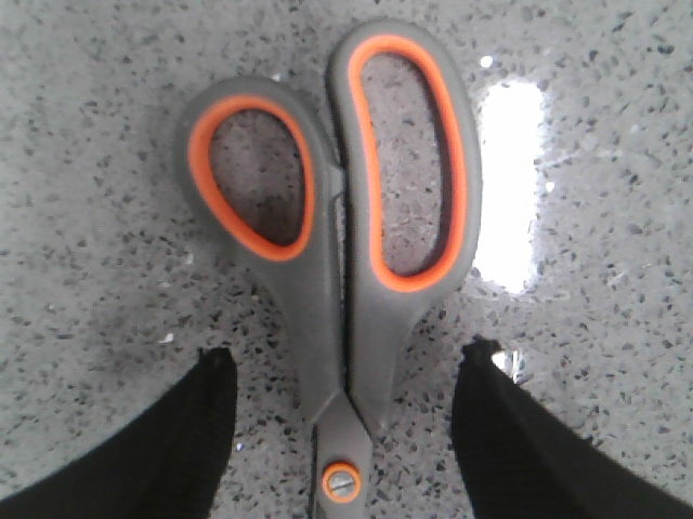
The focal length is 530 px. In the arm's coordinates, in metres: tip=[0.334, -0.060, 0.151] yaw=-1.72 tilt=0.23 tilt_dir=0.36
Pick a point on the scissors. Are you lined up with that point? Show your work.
Scissors: pixel (348, 348)
Spot straight below the gripper: (355, 346)
Error right in the picture ≈ -0.002 m
Error up in the picture ≈ -0.001 m
Picture right, in the arm's axes = (cos(yaw), sin(yaw)) = (cos(-1.72), sin(-1.72)) = (-0.149, -0.989)
Picture up, in the arm's axes = (-sin(yaw), cos(yaw)) = (0.989, -0.149)
Move = error right · picture right + error up · picture up = -0.002 · (-0.149, -0.989) + (-0.001) · (0.989, -0.149) = (-0.001, 0.002) m
Target = tip + move = (0.334, -0.060) + (-0.001, 0.002) = (0.333, -0.058) m
Distance to move = √((-0.001)² + 0.002²) = 0.002 m
Lined up (within 0.02 m)? 0.002 < 0.02, so yes
